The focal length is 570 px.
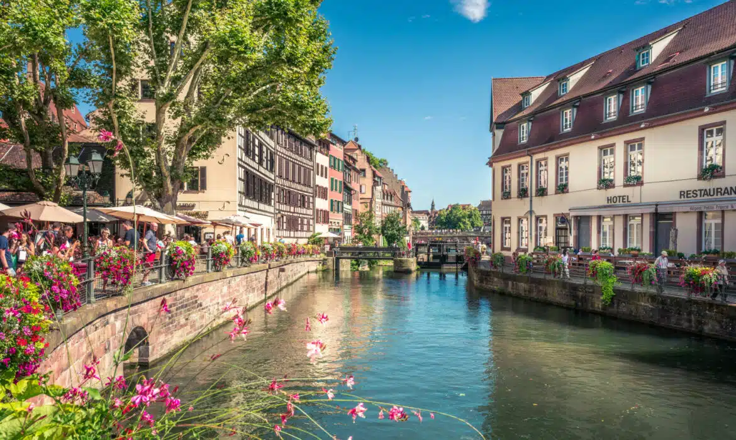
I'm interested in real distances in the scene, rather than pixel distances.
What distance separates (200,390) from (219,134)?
1328 centimetres

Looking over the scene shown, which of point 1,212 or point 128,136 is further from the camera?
point 128,136

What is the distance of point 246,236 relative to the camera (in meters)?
36.2

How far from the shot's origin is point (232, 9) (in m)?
18.1

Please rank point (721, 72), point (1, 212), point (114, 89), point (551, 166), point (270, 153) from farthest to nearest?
point (270, 153) → point (551, 166) → point (721, 72) → point (114, 89) → point (1, 212)

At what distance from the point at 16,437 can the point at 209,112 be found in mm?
16236

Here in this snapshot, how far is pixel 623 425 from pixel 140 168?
15169 mm

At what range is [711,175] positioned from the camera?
67.2 ft

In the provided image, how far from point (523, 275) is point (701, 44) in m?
11.9

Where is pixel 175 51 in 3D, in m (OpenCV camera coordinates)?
(-6.23, -5.45, 18.47)

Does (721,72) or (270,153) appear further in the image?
(270,153)

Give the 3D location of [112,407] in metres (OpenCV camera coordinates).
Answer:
(-1.60, 1.17, 3.57)

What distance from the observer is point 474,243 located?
51500 mm

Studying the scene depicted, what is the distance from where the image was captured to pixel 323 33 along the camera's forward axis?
2008cm

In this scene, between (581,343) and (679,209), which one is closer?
(581,343)

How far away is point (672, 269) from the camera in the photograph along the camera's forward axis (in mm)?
17812

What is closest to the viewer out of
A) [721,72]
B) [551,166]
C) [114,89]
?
[114,89]

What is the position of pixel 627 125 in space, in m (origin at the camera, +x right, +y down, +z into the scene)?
(11.09, -4.04, 24.34)

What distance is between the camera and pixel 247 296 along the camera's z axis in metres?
21.8

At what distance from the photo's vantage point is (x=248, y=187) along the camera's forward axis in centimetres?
3316

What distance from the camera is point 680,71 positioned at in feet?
73.4

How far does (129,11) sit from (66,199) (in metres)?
8.19

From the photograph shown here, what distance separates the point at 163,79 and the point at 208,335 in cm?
923
